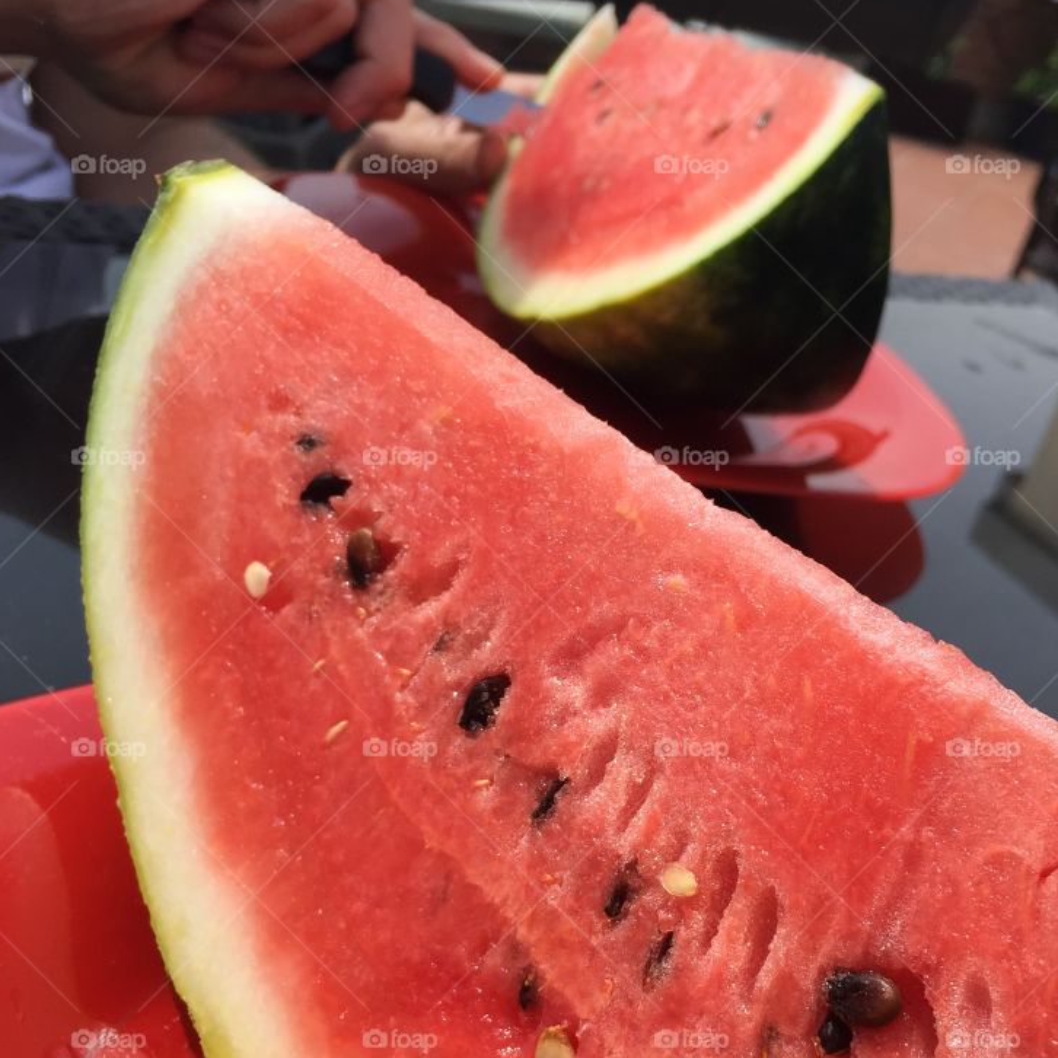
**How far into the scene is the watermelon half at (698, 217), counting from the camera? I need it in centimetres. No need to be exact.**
roughly 53 cm

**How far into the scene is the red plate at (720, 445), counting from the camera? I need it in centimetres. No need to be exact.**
roughly 56 cm

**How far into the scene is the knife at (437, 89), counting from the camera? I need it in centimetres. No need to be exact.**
roughly 67 cm

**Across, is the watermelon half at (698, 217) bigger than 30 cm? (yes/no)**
no

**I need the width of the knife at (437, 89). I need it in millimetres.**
roughly 23 mm

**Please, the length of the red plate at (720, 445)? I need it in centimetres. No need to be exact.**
roughly 27 cm

